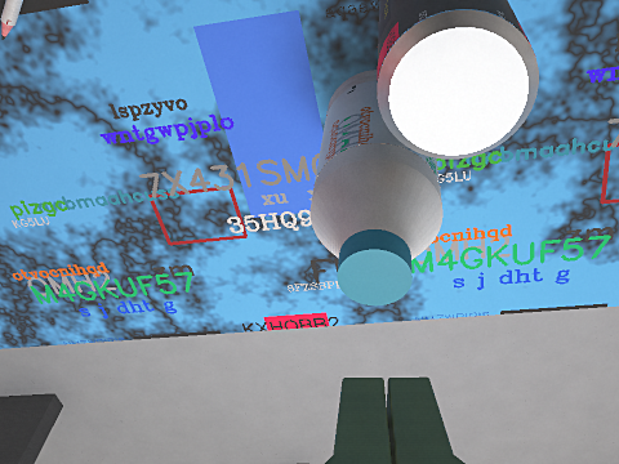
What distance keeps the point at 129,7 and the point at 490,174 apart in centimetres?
22.7

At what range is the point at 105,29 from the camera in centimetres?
33.8

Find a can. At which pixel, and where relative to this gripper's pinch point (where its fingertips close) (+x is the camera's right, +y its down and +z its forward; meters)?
[453,75], offset (0.029, -0.091, 0.059)

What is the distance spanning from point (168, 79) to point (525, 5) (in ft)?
0.65

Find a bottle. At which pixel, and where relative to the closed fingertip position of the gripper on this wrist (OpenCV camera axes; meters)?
(372, 197), offset (0.009, -0.055, 0.116)

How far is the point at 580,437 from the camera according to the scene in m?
1.49

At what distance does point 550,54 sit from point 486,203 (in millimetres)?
98

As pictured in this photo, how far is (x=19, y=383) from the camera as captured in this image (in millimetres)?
1569

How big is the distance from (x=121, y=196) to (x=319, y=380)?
1.12 meters

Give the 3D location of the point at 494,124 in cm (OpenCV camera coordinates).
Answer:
(6.2, -3.6, 20.4)

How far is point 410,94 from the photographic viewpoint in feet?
0.66

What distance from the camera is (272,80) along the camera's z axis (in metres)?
0.35

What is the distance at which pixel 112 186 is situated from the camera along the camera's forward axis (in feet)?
1.32

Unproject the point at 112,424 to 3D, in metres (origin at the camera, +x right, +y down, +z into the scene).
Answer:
(-0.523, 0.513, 1.641)

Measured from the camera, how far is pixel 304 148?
371 millimetres

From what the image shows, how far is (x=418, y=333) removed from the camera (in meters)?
1.32
